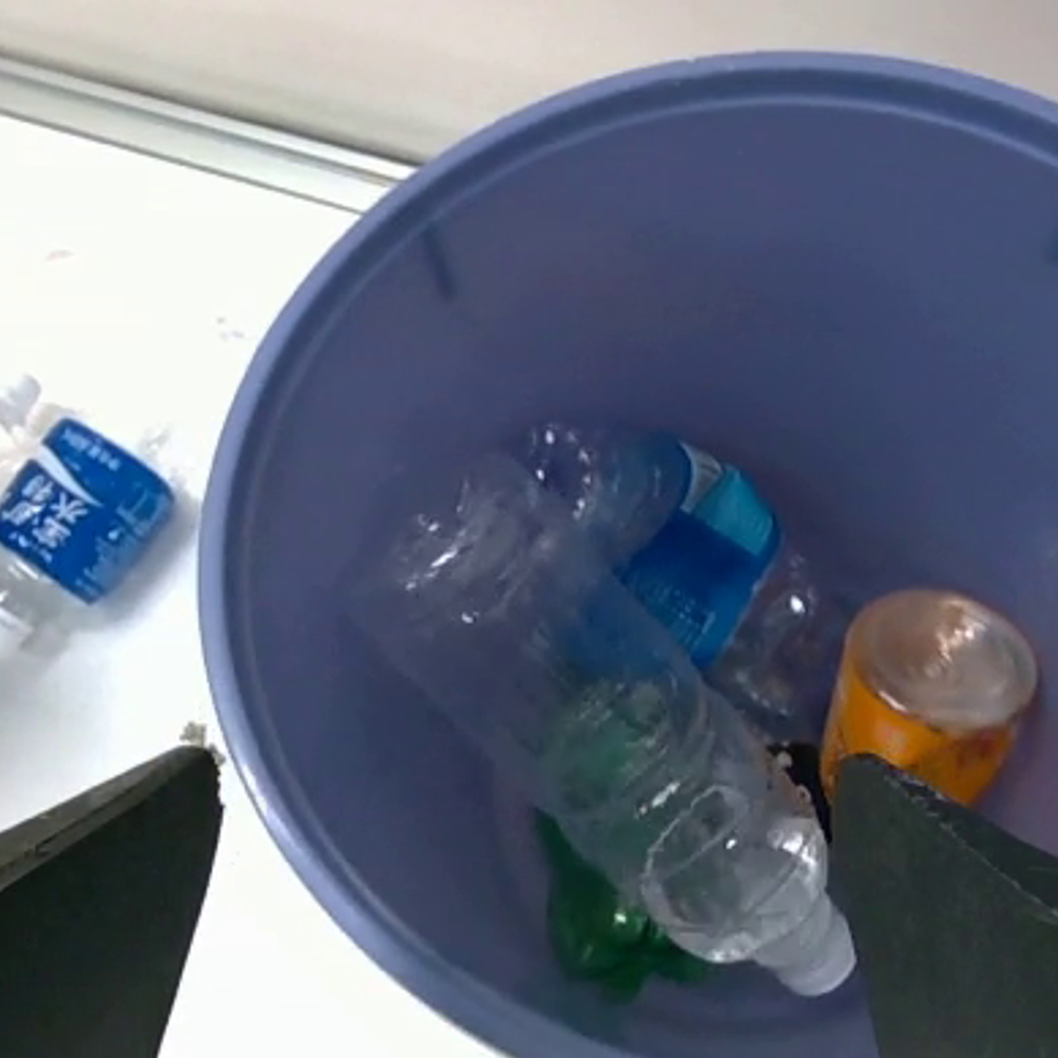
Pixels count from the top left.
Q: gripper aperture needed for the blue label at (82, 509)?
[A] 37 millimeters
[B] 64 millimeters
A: B
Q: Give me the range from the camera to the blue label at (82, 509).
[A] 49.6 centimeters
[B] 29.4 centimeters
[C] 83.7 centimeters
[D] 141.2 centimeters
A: A
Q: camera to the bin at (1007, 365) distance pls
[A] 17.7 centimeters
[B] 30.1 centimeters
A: B
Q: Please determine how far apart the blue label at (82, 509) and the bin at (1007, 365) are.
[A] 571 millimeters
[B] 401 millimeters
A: B
